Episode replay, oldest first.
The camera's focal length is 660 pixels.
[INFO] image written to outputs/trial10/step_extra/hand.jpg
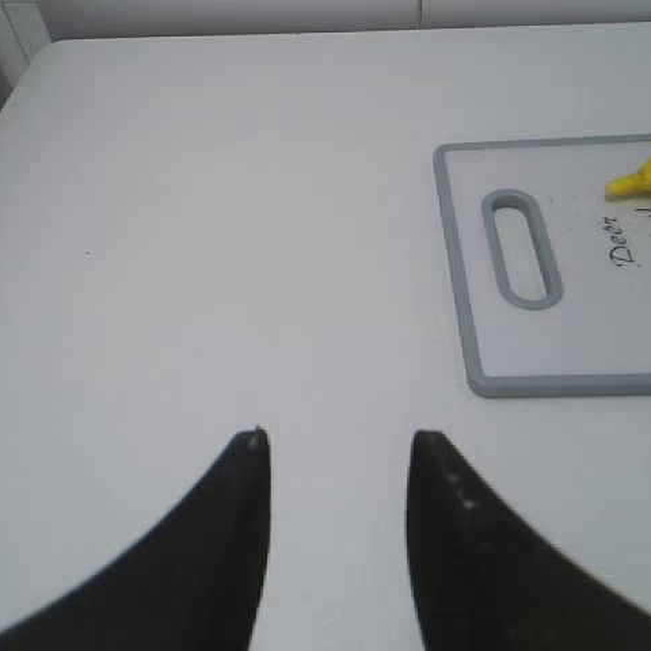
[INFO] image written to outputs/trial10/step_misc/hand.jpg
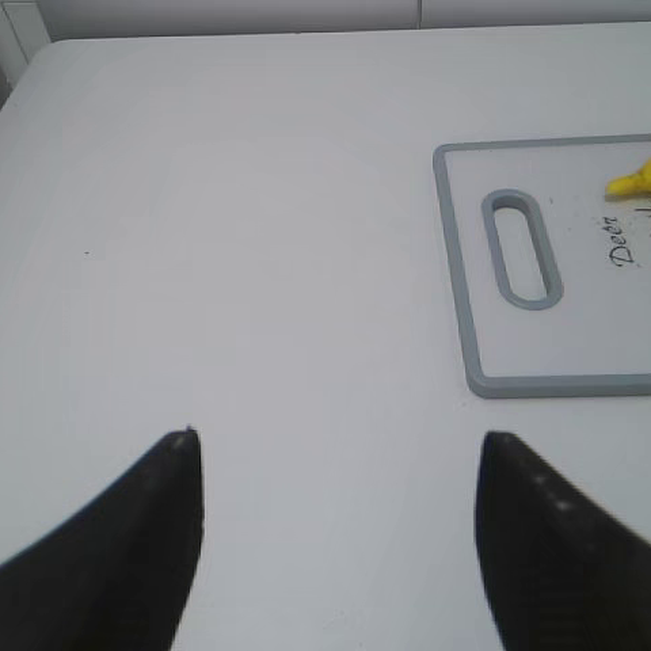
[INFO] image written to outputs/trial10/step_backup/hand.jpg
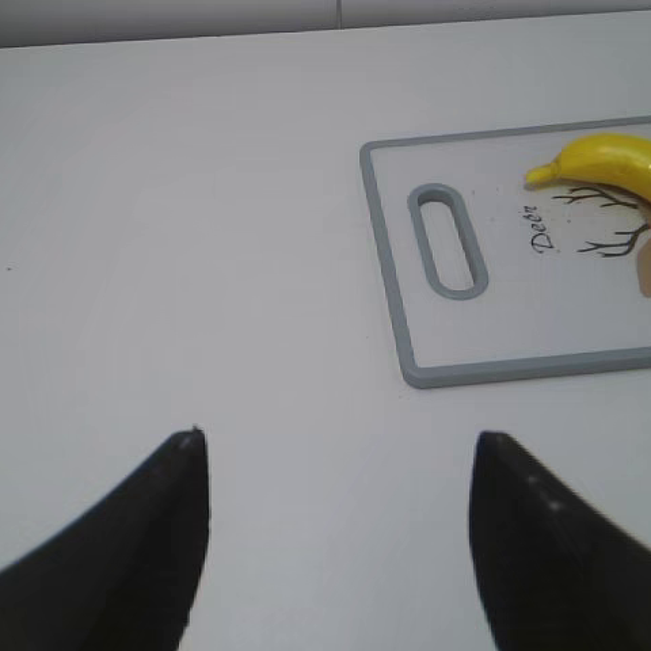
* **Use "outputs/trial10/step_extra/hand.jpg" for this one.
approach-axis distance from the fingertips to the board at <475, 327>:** 27.9 centimeters
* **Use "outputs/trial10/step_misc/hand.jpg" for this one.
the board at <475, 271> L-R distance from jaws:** 9.4 centimeters right
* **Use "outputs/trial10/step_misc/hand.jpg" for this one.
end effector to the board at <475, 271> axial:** 31.9 centimeters
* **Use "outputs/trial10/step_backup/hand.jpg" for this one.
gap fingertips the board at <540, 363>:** 29.6 centimeters
